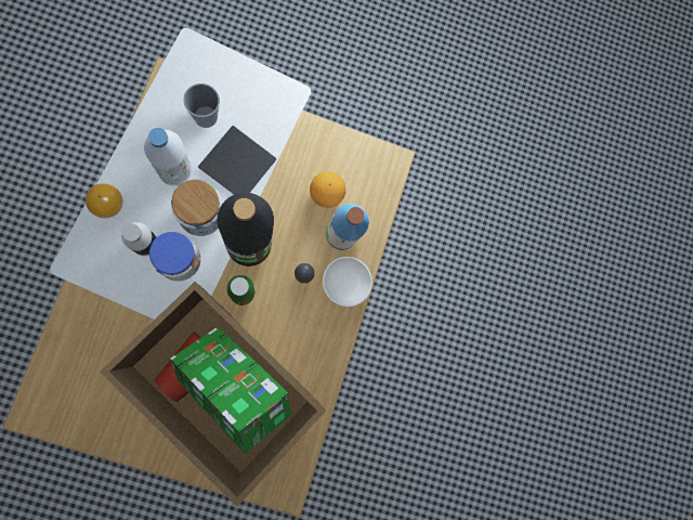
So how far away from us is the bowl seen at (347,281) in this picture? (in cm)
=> 112.3cm.
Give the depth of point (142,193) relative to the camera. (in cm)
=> 109.1cm.
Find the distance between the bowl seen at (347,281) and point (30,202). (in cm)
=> 117.7cm.
